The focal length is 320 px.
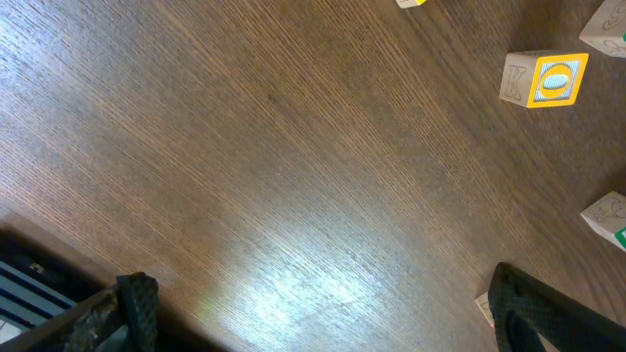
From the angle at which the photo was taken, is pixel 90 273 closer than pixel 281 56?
No

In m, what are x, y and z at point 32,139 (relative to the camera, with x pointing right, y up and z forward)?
(-0.198, 0.026, 0.221)

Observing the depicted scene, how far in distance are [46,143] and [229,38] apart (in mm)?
152

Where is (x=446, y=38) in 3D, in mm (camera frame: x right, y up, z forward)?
(86, 90, 205)

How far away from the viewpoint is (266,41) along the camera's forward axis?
201 millimetres

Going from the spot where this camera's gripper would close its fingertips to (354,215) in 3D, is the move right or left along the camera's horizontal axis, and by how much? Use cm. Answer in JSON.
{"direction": "right", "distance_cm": 3.4}

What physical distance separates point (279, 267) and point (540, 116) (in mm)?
237

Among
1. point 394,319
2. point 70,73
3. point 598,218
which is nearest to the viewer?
point 70,73

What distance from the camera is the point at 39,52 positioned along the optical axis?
0.20 m

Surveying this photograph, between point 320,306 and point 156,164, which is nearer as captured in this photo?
point 156,164

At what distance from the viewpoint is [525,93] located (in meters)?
0.20

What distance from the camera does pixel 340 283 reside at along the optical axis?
0.29 metres

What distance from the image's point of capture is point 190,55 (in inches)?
7.97

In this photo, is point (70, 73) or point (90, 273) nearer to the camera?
point (70, 73)

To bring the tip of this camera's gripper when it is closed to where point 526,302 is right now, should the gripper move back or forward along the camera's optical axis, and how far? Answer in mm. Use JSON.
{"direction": "back", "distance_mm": 23}

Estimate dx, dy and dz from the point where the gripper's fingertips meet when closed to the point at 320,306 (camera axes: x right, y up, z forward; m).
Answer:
(0.007, -0.089, 0.205)

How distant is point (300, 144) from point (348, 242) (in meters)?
0.10

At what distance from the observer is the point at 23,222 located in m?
0.25

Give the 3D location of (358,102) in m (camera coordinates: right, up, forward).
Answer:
(0.031, 0.052, 0.220)

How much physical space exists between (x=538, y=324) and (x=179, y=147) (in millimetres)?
223

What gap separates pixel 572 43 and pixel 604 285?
0.24 m

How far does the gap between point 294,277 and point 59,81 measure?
22.7 cm

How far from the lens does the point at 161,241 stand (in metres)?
0.26

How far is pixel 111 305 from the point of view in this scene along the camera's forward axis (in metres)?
0.07

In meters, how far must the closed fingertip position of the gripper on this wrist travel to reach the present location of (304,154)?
0.15

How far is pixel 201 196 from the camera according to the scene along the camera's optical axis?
0.25 meters

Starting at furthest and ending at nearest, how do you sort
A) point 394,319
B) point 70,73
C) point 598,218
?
1. point 394,319
2. point 598,218
3. point 70,73
